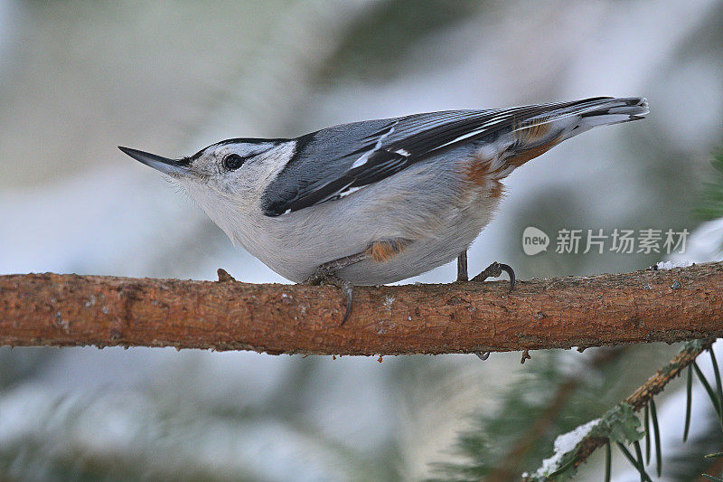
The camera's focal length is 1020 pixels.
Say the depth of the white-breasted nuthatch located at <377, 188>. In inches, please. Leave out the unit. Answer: 10.0
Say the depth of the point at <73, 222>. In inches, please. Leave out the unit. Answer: 13.3
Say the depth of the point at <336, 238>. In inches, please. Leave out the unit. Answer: 9.9
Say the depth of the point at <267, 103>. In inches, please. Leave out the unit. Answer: 12.1
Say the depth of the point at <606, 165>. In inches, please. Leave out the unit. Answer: 12.1
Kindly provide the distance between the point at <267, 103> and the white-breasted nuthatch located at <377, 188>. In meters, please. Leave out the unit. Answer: 0.070
